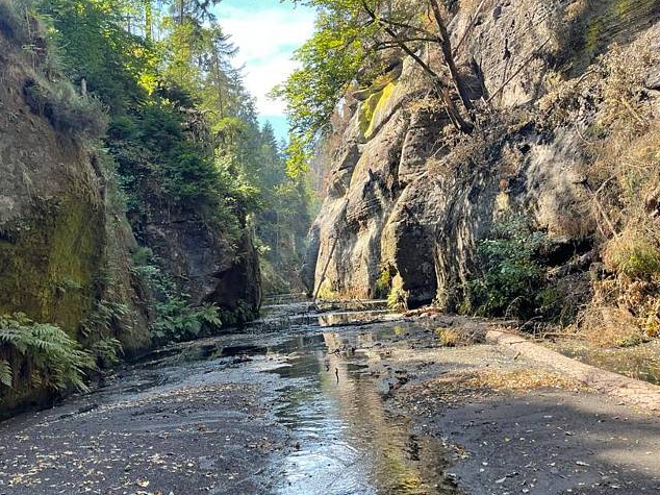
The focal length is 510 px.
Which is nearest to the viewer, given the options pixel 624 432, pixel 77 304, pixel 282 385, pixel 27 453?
pixel 624 432

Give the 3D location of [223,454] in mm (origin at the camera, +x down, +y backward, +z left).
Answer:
(2106, -5116, 1081)

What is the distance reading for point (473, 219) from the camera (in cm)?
1570

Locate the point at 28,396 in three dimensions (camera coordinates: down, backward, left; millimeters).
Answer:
(2301, -7910, 4639)

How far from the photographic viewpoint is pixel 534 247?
40.6 ft

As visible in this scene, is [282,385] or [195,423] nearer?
[195,423]

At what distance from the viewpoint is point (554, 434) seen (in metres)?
4.70

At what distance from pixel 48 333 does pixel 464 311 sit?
11243 millimetres

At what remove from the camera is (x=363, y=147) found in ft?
116

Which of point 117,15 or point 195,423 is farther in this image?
point 117,15

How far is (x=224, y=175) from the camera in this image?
866 inches

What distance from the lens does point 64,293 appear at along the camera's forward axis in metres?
9.53

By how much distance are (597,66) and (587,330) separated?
303 inches

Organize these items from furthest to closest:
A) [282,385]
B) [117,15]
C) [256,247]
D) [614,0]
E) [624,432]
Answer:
[256,247] → [117,15] → [614,0] → [282,385] → [624,432]

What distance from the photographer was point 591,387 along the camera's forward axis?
6098mm

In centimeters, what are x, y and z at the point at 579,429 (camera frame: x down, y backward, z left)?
(175, -473, -240)

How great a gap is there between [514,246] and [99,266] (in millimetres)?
9959

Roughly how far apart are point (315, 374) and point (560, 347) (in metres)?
4.43

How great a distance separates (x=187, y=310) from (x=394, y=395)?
455 inches

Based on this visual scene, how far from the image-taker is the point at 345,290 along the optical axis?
3111cm

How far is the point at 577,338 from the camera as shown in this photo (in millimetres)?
9449

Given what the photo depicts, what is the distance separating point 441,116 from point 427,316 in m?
10.3
